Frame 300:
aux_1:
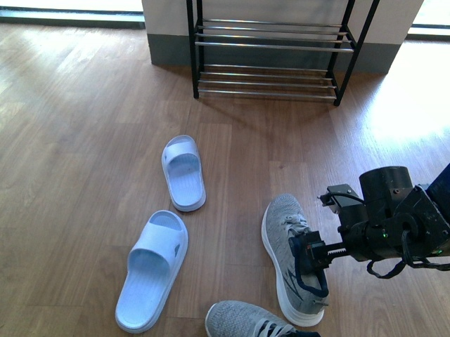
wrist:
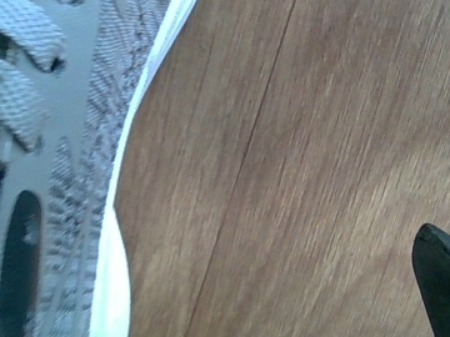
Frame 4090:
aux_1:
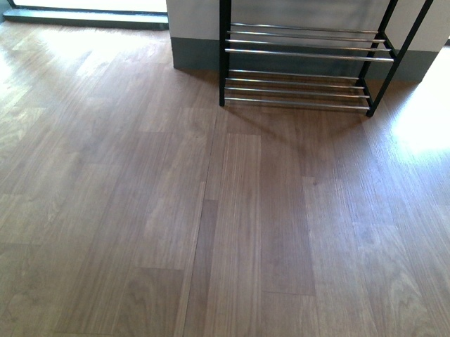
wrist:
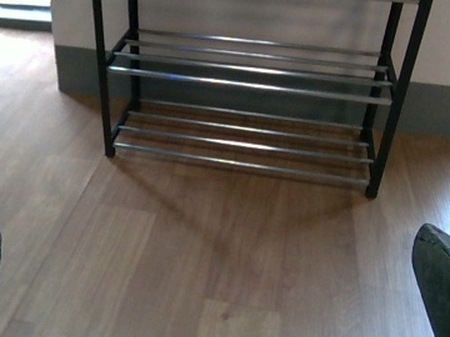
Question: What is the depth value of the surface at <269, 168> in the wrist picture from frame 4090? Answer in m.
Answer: 0.954

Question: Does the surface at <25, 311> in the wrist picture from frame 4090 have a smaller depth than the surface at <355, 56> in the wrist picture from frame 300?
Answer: no

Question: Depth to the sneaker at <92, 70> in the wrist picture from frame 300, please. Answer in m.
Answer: 0.087

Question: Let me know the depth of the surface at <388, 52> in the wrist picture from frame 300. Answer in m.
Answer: 0.173

